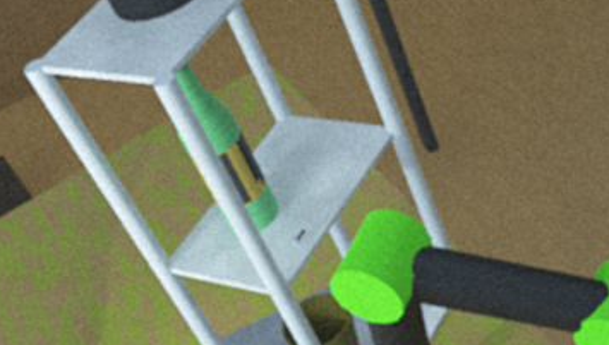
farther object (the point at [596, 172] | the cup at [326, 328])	The point at [596, 172]
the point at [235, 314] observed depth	161 cm
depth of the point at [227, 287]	166 cm
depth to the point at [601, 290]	85 cm
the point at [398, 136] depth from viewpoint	131 cm
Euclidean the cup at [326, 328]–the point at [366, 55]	40 cm
